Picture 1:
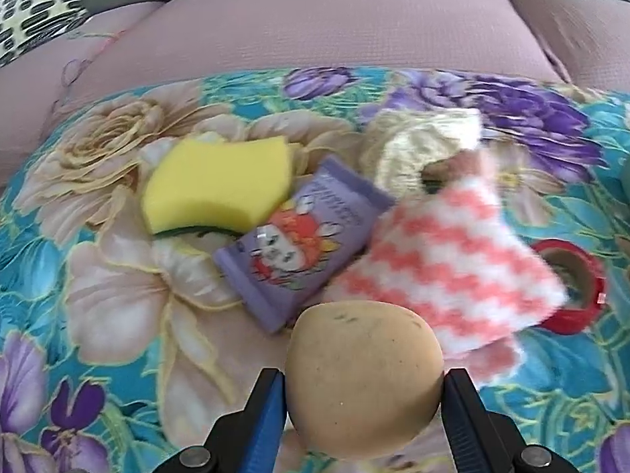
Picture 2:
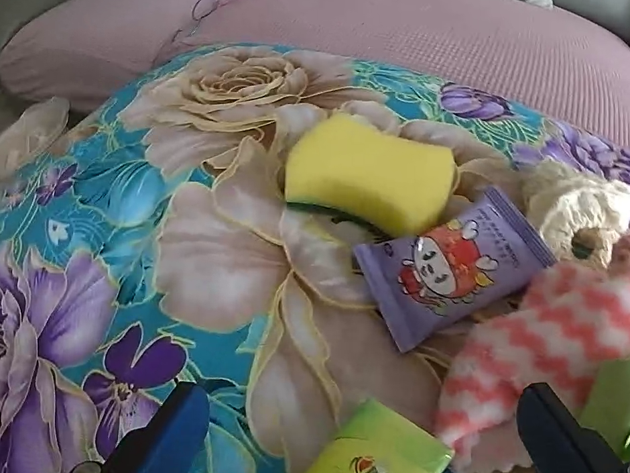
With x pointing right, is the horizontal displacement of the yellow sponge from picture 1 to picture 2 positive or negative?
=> positive
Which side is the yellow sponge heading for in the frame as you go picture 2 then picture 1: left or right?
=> left
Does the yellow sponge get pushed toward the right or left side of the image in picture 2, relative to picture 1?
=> right
